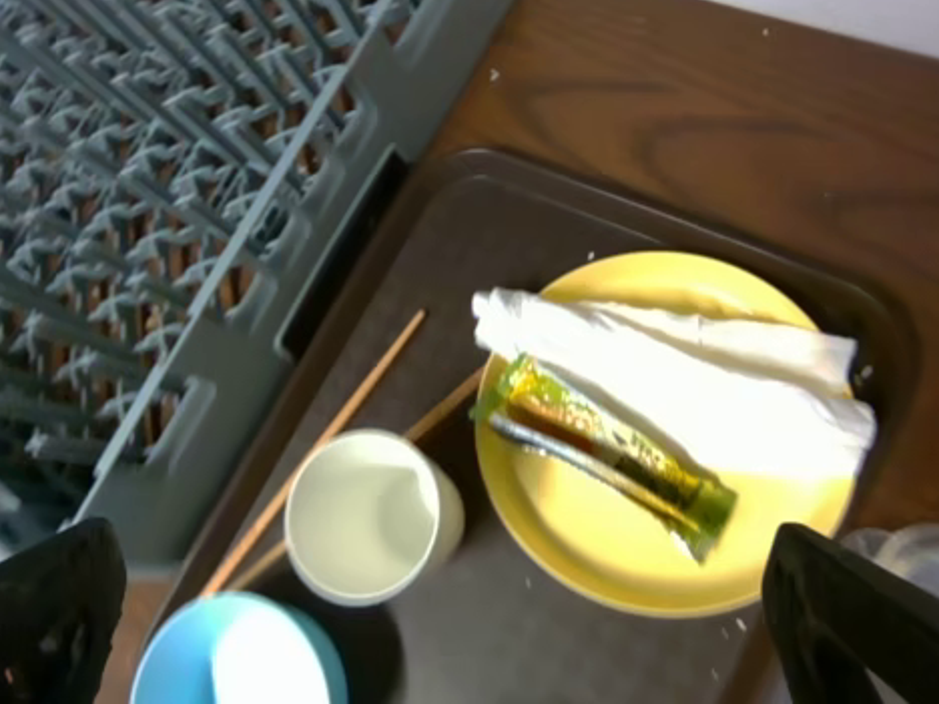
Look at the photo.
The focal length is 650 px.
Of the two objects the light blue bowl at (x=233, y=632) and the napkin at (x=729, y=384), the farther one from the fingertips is the light blue bowl.
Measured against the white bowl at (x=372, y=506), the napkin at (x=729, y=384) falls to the right in the image.
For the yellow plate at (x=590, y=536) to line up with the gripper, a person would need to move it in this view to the left.
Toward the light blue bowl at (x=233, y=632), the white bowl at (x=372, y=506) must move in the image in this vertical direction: down.
